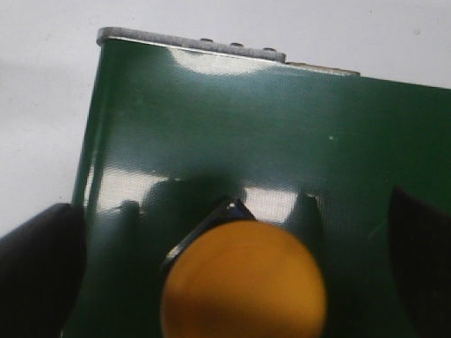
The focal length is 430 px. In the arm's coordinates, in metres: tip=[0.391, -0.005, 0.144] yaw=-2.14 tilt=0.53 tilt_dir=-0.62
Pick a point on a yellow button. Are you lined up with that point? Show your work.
Yellow button: pixel (245, 295)
Going straight down, the gripper lands at: (233, 255)
Error right in the picture: about 0.003 m
Error up in the picture: about -0.008 m
Picture right, in the arm's axes = (cos(yaw), sin(yaw)) = (cos(-2.14), sin(-2.14)) = (-0.539, -0.842)
Picture up, in the arm's axes = (-sin(yaw), cos(yaw)) = (0.842, -0.539)
Move = error right * picture right + error up * picture up = 0.003 * (-0.539, -0.842) + (-0.008) * (0.842, -0.539) = (-0.008, 0.002) m
Target = tip + move = (0.391, -0.005) + (-0.008, 0.002) = (0.383, -0.003) m
Distance to move = sqrt((-0.008)^2 + 0.002^2) = 0.008 m
Lined up (within 0.02 m)? 0.008 < 0.02, so yes
